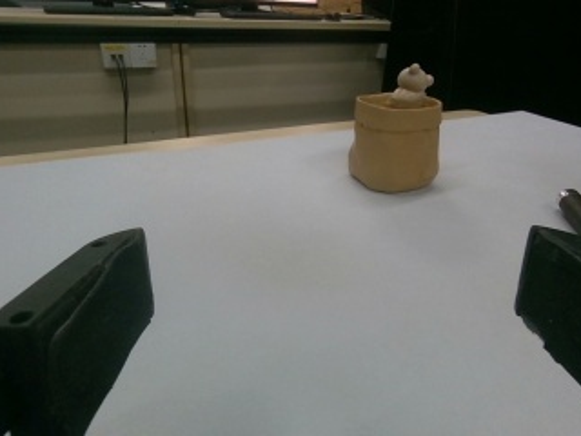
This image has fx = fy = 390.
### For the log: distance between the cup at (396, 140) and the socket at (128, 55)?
126.8cm

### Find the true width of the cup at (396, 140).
7.5cm

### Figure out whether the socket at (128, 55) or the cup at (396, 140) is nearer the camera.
the cup

